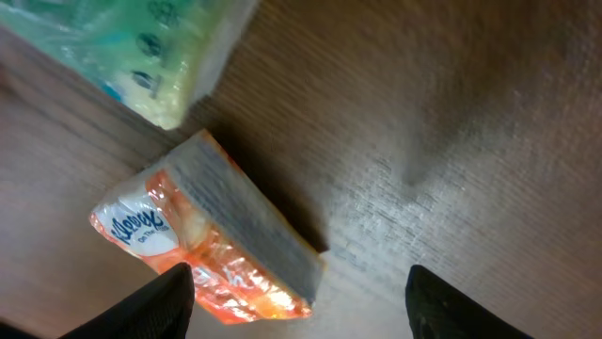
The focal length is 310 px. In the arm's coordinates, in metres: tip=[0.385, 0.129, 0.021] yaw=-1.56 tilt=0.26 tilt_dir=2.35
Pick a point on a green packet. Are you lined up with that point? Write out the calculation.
Green packet: at (142, 47)
Where the gripper would land: (311, 219)
Offset right in the picture ~ -0.030 m
Offset up in the picture ~ 0.069 m
Picture right, in the arm's axes = (cos(yaw), sin(yaw)) = (cos(-1.56), sin(-1.56)) = (0.011, -1.000)
Picture up, in the arm's axes = (-sin(yaw), cos(yaw)) = (1.000, 0.011)
Move = offset right * picture right + offset up * picture up = -0.030 * (0.011, -1.000) + 0.069 * (1.000, 0.011) = (0.069, 0.031) m
New position = tip + move = (0.385, 0.129) + (0.069, 0.031) = (0.454, 0.160) m
Distance to move = sqrt(0.069**2 + 0.031**2) = 0.076 m
Lined up (within 0.02 m)? 0.076 >= 0.02, so no
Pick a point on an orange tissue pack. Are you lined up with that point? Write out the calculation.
Orange tissue pack: at (221, 249)
Where the gripper would land: (311, 219)
Offset right in the picture ~ -0.024 m
Offset up in the picture ~ 0.010 m (as if seen from straight overhead; perspective puts the point's pixel below the landing spot)
Picture right, in the arm's axes = (cos(yaw), sin(yaw)) = (cos(-1.56), sin(-1.56)) = (0.011, -1.000)
Picture up, in the arm's axes = (-sin(yaw), cos(yaw)) = (1.000, 0.011)
Move = offset right * picture right + offset up * picture up = -0.024 * (0.011, -1.000) + 0.010 * (1.000, 0.011) = (0.010, 0.024) m
New position = tip + move = (0.385, 0.129) + (0.010, 0.024) = (0.395, 0.153) m
Distance to move = sqrt(0.010**2 + 0.024**2) = 0.026 m
Lined up (within 0.02 m)? 0.026 >= 0.02, so no
